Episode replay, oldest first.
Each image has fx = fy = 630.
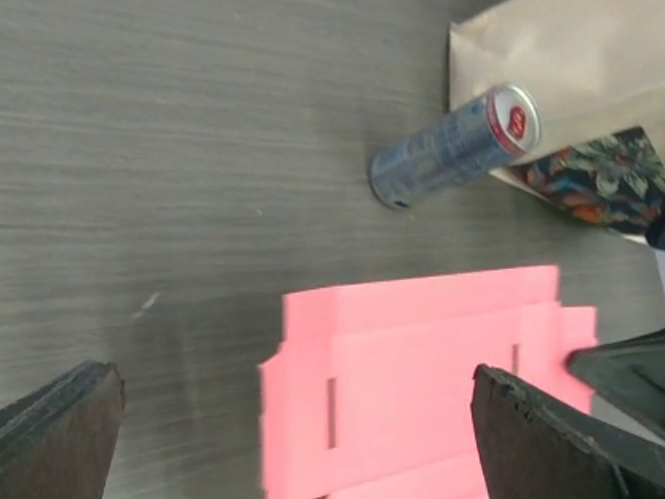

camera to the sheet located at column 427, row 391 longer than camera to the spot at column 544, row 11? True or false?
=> false
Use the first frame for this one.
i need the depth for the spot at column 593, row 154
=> Roughly 57.1 cm.
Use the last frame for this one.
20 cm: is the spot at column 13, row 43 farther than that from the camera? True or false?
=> true
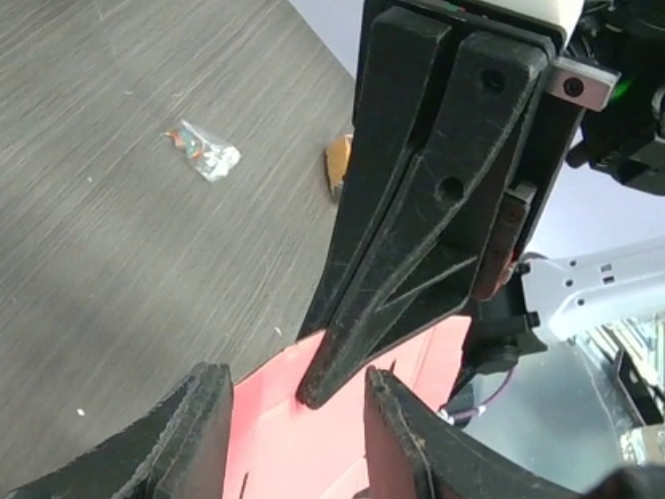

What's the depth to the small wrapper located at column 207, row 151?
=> Looks like 54.9 cm.
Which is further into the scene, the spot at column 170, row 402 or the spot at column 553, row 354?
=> The spot at column 553, row 354 lies farther out.
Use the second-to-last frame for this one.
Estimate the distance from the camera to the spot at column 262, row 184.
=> The spot at column 262, row 184 sits about 46.7 cm away.
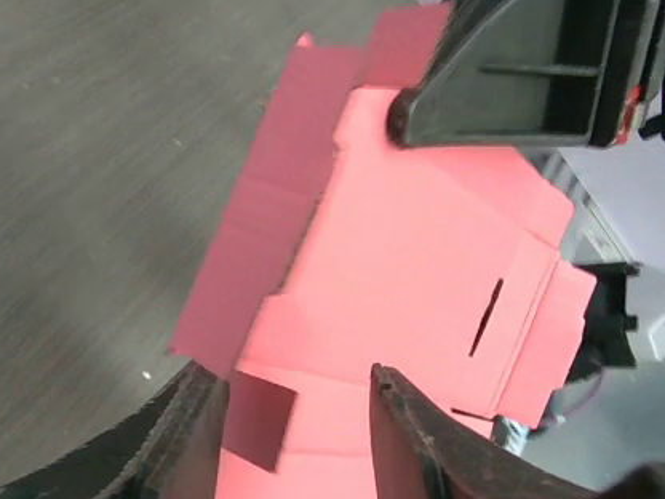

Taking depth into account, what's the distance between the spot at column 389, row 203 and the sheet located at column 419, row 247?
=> I get 2.4 cm.
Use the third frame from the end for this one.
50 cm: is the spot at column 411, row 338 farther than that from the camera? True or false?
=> false
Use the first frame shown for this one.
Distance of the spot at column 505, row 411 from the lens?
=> Around 12.3 cm.
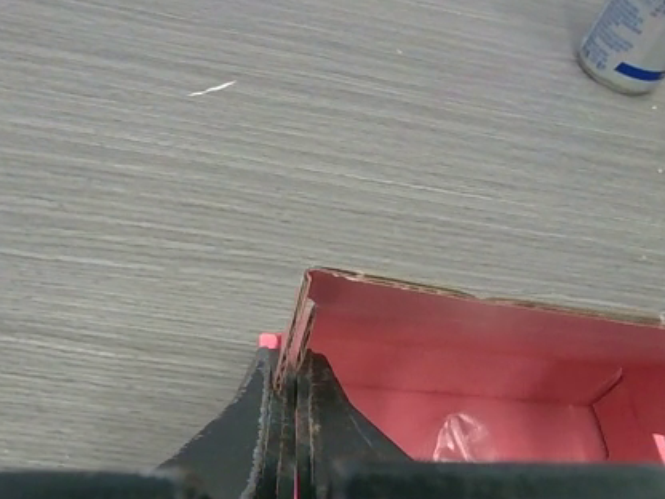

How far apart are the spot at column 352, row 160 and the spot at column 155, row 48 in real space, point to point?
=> Best guess: 11.5 cm.
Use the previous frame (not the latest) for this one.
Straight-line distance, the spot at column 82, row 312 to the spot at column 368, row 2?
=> My estimate is 43.9 cm.
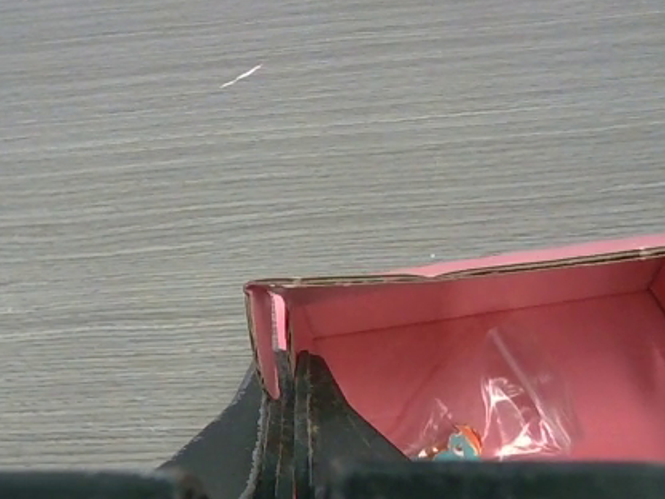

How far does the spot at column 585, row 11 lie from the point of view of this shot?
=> Estimated at 32.9 cm.
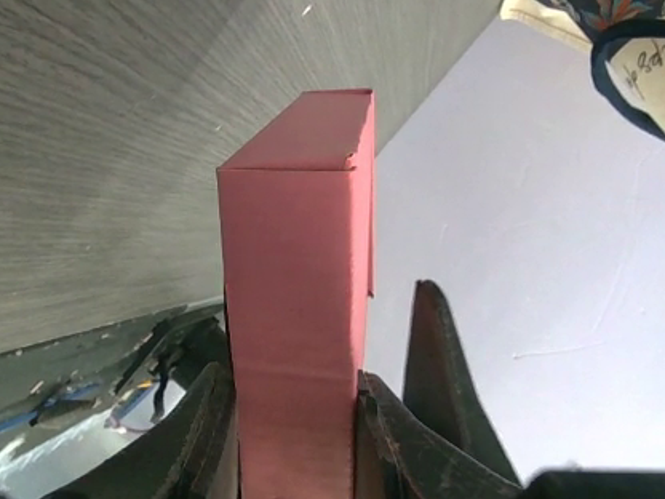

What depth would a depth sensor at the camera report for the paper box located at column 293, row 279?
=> The camera is 11.5 cm from the paper box located at column 293, row 279.
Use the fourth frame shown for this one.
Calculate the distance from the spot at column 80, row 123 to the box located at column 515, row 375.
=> roughly 20.5 cm
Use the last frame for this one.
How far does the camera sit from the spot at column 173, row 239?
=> Looks like 34.6 cm.
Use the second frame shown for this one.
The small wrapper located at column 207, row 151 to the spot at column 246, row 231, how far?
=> The distance is about 7.7 cm.
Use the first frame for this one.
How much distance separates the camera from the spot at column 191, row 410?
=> The camera is 38.8 cm from the spot at column 191, row 410.
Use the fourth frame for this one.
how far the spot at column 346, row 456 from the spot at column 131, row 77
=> Roughly 25.7 cm.
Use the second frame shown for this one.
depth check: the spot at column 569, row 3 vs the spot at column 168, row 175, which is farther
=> Looks like the spot at column 168, row 175.
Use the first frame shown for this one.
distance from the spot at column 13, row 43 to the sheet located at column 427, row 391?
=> roughly 32.0 cm
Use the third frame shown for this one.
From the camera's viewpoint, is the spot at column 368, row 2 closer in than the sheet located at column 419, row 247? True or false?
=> false
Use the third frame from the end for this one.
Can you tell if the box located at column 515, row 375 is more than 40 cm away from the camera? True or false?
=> false
